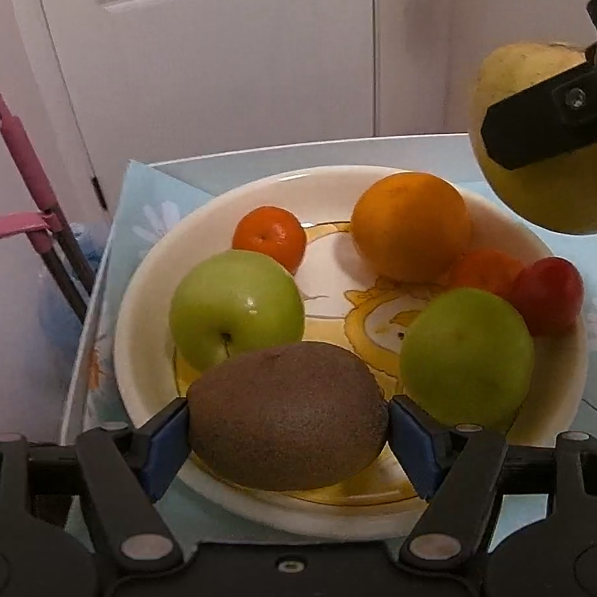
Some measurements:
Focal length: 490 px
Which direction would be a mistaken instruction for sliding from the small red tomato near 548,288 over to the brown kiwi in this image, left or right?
Right
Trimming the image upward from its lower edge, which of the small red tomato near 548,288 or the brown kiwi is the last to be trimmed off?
The small red tomato
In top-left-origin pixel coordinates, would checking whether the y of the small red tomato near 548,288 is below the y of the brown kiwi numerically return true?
Yes
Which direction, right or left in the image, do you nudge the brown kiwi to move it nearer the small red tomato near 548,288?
Right
